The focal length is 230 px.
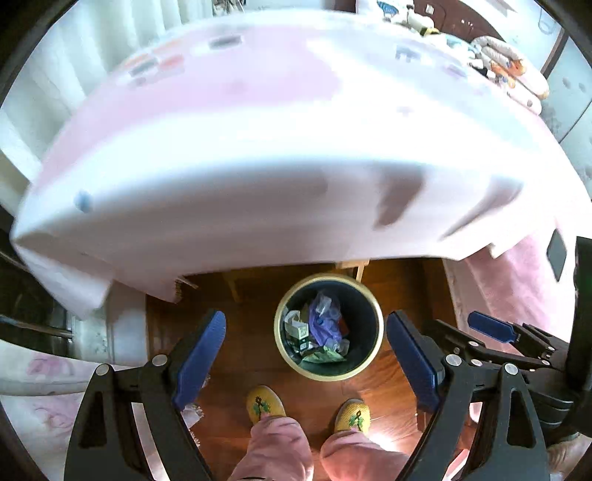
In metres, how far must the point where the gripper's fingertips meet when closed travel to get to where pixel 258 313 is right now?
0.578

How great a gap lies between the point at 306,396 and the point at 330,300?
329mm

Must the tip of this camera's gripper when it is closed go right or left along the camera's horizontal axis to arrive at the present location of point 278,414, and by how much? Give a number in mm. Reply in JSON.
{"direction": "left", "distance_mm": 63}

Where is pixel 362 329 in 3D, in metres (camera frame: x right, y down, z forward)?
(0.143, 0.192, 0.495)

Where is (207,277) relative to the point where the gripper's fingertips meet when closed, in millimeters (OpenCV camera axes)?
(-307, 62, 562)

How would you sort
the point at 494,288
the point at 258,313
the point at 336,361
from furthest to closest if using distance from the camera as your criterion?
the point at 258,313, the point at 336,361, the point at 494,288

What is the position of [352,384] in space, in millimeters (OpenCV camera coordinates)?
(158, 424, 597)

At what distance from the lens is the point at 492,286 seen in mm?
307

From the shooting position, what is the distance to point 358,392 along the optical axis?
58.7 centimetres

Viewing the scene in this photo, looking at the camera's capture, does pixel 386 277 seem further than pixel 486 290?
Yes

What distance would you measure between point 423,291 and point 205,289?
0.697m

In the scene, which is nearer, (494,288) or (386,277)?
(494,288)

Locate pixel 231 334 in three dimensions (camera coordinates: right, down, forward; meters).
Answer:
(-0.215, 0.264, 0.633)

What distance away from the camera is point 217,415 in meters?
0.521

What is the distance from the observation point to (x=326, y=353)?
1.625 feet

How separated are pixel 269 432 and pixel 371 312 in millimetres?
394

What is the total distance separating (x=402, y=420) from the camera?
0.543 metres

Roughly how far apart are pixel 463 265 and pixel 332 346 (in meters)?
0.354

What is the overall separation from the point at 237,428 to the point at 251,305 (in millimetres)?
416

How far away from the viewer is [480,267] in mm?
336

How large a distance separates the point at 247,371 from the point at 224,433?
0.797ft

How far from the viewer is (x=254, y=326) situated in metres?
0.651

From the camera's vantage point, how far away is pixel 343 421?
1.623ft

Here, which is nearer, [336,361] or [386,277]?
[336,361]

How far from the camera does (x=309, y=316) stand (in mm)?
519

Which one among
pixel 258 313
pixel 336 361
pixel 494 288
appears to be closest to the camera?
pixel 494 288
